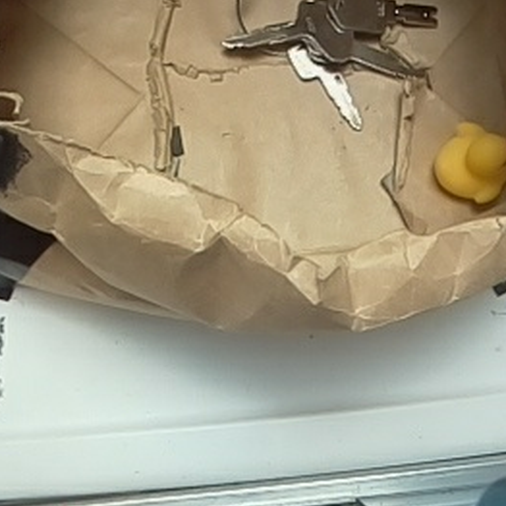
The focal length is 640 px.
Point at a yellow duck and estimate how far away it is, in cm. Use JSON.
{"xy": [476, 161], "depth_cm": 28.7}
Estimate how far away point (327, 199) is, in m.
0.307
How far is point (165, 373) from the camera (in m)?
0.306
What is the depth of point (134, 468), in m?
0.300
